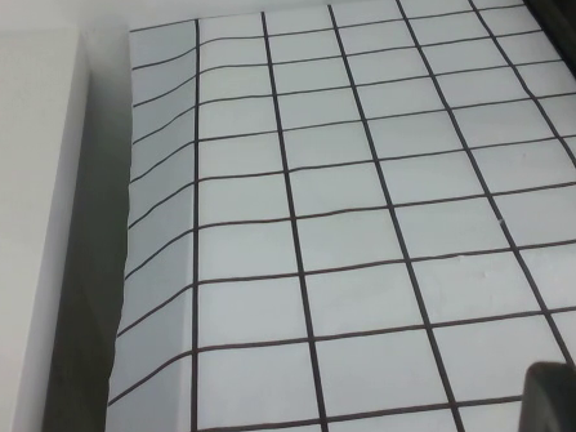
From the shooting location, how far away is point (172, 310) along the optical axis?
0.29m

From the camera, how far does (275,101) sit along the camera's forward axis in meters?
0.40

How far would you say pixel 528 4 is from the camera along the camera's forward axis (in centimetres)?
46.6

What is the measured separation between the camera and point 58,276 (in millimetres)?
316

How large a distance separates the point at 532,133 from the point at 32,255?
22.8 centimetres

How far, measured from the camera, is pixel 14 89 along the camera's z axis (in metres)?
0.42

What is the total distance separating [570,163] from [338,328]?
0.14 meters

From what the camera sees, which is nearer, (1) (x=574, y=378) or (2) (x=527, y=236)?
(1) (x=574, y=378)

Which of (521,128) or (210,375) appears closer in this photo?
(210,375)

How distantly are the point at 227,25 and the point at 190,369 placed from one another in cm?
26.0

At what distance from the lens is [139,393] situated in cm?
26.2

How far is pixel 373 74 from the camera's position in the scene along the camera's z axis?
413 mm

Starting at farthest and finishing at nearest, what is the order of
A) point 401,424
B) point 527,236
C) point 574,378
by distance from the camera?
point 527,236 → point 401,424 → point 574,378

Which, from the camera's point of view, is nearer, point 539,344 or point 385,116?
point 539,344

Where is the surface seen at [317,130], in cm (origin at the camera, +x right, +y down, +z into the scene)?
(1.4, -4.1, 37.5)

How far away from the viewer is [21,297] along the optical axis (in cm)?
29.6

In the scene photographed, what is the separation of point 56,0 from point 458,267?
0.29m

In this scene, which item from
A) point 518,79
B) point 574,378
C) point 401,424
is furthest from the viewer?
point 518,79

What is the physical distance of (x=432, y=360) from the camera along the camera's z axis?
10.42 inches

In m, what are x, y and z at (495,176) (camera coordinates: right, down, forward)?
(0.090, -0.017, 0.342)

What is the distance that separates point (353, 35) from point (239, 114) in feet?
0.33

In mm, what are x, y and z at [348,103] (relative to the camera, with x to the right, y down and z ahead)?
(30, -56, 392)
